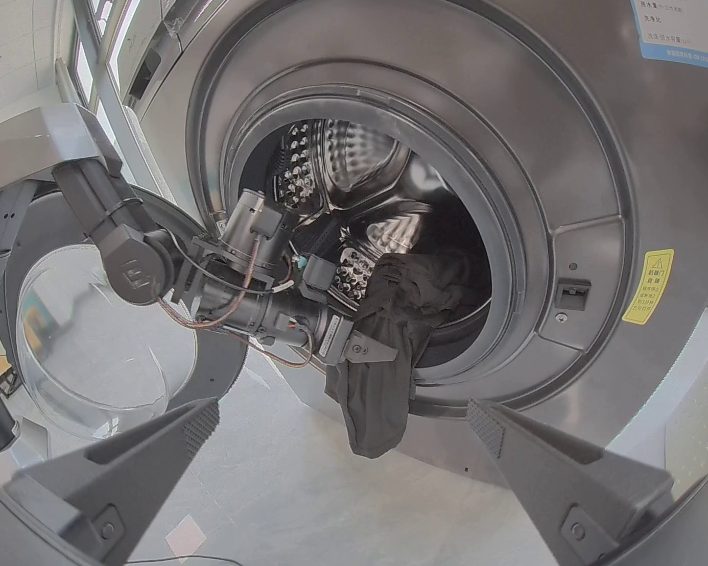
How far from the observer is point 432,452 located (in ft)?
1.374

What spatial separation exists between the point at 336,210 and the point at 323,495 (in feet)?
2.040

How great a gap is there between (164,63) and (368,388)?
1.387ft

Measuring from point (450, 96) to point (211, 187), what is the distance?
0.925 ft

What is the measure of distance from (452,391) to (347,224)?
0.427 meters

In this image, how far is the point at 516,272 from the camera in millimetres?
160

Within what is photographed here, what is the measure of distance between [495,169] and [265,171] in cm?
24.2

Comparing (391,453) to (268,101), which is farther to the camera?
(391,453)

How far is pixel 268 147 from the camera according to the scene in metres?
0.233

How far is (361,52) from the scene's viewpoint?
0.121m

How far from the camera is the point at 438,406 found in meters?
0.321

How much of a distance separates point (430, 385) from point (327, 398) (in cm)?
28.6

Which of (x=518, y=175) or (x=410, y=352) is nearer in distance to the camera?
(x=518, y=175)

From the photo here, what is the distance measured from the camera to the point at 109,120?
4.743 ft

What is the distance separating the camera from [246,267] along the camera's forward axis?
0.204 m

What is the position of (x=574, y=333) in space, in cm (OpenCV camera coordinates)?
(15.8, 3.7, 15.8)

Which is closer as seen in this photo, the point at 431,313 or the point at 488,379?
the point at 488,379

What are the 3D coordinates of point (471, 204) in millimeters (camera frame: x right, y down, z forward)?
(71, -47, 149)

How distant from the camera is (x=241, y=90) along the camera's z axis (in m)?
0.175

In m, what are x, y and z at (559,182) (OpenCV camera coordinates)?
(0.109, -0.051, 0.115)

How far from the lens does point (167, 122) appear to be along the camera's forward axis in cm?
24.0

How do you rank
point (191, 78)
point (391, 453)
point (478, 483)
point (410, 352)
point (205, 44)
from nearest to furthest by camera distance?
point (205, 44)
point (191, 78)
point (410, 352)
point (478, 483)
point (391, 453)

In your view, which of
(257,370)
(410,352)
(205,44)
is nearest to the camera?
(205,44)
